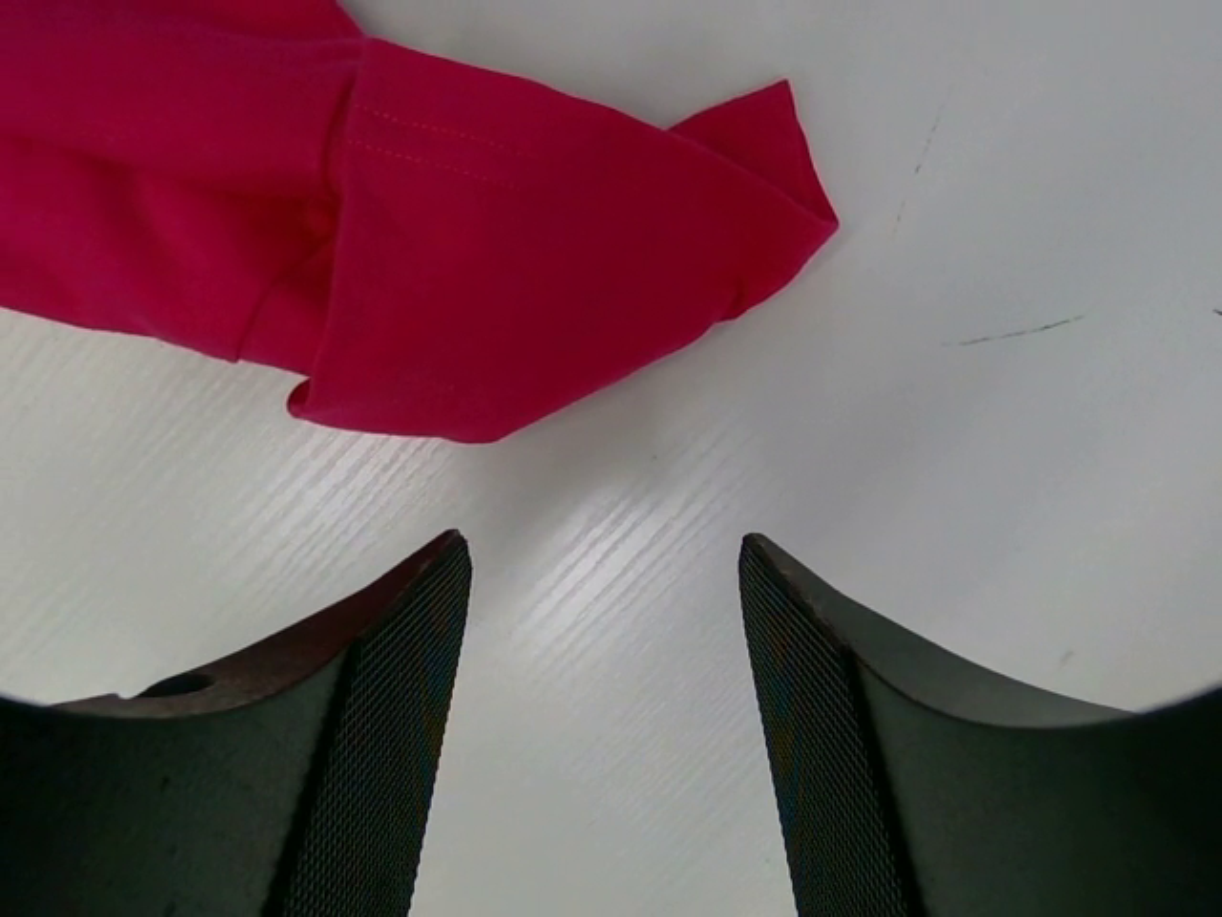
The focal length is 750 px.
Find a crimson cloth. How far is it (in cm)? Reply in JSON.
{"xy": [243, 180], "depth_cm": 15.3}
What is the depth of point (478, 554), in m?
0.218
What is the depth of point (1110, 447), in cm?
22.9
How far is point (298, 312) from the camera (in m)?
0.162
